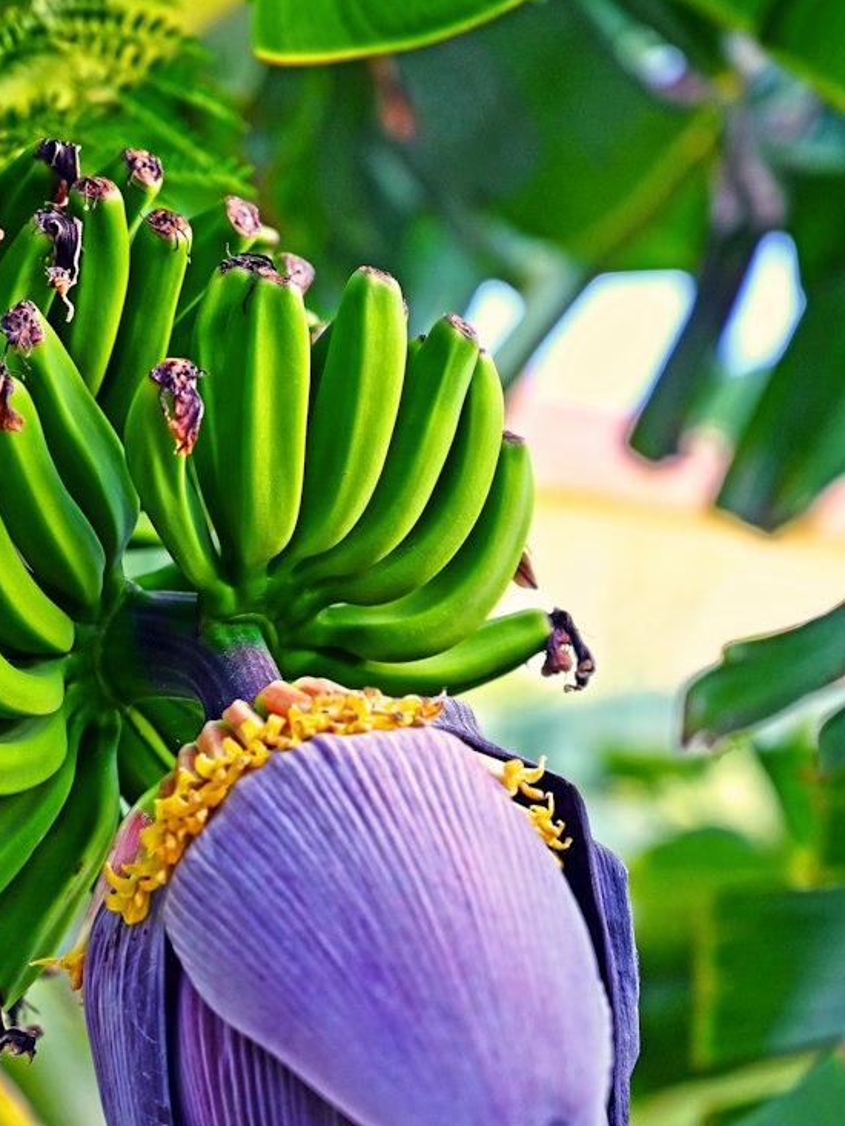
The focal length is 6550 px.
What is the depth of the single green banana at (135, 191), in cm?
175.6
